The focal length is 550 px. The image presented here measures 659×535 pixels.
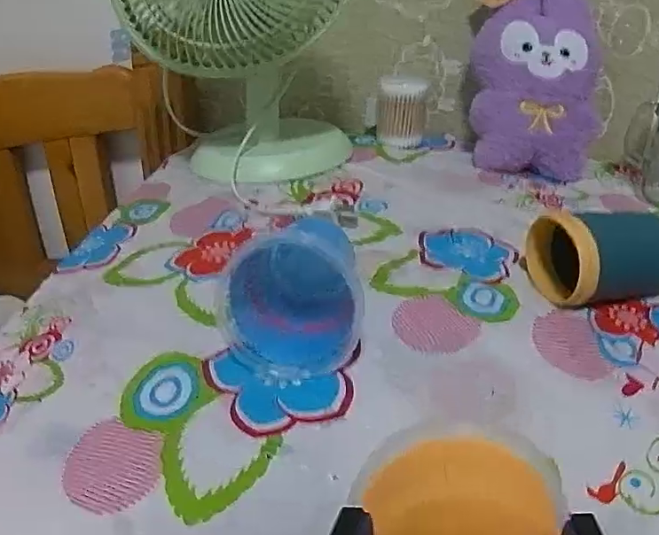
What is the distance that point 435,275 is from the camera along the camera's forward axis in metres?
0.366

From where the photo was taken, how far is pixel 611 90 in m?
0.569

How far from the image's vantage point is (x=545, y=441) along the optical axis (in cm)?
23.5

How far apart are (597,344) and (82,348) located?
31.8 cm

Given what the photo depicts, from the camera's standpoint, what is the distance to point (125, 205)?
502 millimetres

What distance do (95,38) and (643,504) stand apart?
755 millimetres

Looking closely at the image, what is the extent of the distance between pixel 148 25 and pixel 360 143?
285mm

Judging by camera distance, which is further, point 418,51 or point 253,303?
point 418,51

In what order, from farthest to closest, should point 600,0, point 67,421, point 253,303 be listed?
point 600,0 → point 253,303 → point 67,421

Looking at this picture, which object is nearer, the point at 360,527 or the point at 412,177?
the point at 360,527

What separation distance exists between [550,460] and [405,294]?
152 mm

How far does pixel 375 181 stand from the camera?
51.8 cm

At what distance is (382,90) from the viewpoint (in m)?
0.591

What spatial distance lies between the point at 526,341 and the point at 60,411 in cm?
27.2

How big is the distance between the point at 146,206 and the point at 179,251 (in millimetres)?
108

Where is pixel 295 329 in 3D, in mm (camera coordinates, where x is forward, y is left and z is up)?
(312, 20, -35)

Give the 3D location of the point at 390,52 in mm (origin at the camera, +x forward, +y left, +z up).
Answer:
(605, -59, 254)

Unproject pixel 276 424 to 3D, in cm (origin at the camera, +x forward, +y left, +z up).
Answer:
(25.6, 2.7, -7.4)

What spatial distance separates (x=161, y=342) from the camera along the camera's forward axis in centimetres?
31.7

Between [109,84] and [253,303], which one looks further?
[109,84]

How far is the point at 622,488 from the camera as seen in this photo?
20.7 cm

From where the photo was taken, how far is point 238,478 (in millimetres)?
229

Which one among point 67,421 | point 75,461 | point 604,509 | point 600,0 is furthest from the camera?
point 600,0
